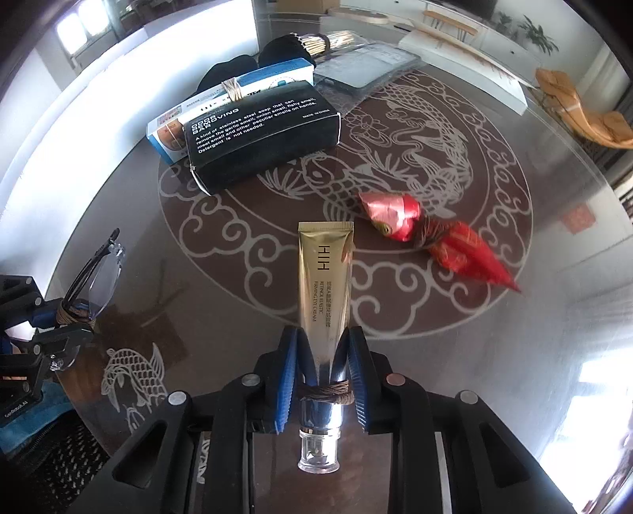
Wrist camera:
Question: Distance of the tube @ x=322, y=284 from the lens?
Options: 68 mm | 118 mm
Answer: 118 mm

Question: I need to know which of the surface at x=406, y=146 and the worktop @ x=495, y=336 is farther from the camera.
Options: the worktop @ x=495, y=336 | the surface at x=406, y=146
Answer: the surface at x=406, y=146

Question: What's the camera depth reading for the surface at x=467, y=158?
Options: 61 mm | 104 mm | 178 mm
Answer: 178 mm

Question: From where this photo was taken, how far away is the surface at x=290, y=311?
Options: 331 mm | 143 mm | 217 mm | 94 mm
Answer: 143 mm

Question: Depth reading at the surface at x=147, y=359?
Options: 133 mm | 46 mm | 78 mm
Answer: 133 mm

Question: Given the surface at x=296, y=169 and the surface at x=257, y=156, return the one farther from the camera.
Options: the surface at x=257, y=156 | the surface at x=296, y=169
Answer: the surface at x=296, y=169

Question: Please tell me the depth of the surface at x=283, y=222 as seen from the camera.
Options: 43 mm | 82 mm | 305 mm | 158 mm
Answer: 158 mm

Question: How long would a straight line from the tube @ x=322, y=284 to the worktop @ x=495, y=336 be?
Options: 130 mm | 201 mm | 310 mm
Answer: 130 mm

